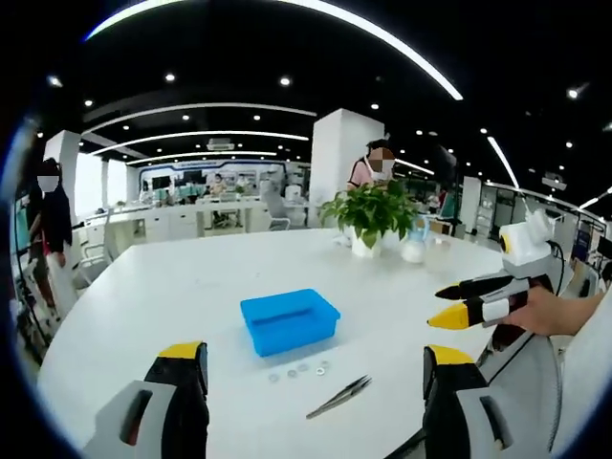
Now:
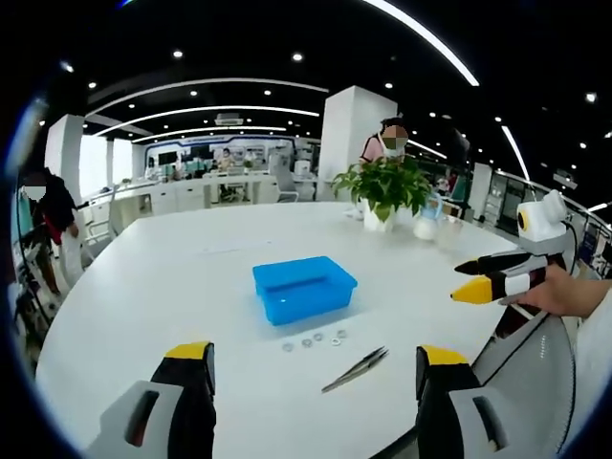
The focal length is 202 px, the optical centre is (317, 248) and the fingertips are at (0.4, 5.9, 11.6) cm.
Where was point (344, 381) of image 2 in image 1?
[328, 407]
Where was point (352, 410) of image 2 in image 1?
[335, 435]
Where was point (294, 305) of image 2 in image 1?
[280, 337]
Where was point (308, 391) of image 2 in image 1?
[293, 418]
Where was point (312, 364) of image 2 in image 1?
[297, 394]
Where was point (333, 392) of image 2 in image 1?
[317, 418]
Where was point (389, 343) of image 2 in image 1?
[372, 372]
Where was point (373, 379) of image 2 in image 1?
[356, 406]
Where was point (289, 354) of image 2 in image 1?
[275, 384]
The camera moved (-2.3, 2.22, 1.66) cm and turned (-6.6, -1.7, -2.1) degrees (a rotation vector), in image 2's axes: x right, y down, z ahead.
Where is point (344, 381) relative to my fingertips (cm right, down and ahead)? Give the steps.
In image 1: (328, 407)
Lens distortion: too large to triangulate
Depth by eye: about 22.7 cm
Right of the camera: about 3.6 cm
Down from the camera: about 17.8 cm
Offset = (right, down, depth) - fingertips = (3.6, 17.8, 22.7) - (0.4, 5.9, 11.6) = (3.2, 11.9, 11.1) cm
Between the fingers? no
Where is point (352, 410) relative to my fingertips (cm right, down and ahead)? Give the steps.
In image 1: (335, 435)
Lens distortion: too large to triangulate
Depth by eye: about 18.5 cm
Right of the camera: about 4.3 cm
Down from the camera: about 19.8 cm
Offset = (right, down, depth) - fingertips = (4.3, 19.8, 18.5) - (0.4, 5.9, 11.6) = (3.9, 13.9, 6.9) cm
Between the fingers? no
